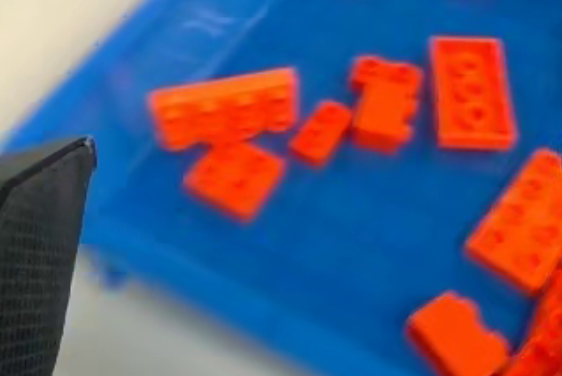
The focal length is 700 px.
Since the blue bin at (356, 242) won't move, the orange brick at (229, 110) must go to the right in the image to meet it.
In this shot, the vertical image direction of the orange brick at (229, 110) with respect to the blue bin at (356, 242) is up.
